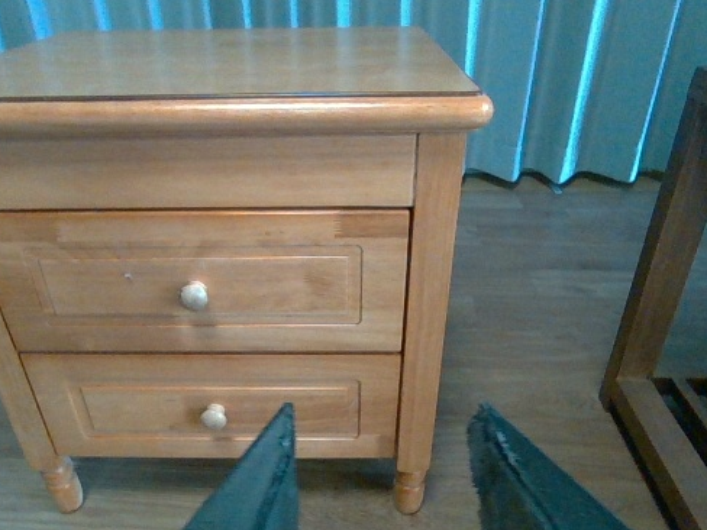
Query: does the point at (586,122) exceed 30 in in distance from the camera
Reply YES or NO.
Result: YES
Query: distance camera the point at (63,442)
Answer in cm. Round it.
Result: 60 cm.
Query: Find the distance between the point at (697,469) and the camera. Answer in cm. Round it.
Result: Roughly 67 cm.
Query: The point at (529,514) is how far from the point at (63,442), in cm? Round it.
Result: My estimate is 65 cm.
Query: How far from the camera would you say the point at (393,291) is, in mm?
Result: It's 509 mm away.
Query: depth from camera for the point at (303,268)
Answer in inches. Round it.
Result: Approximately 20 in.
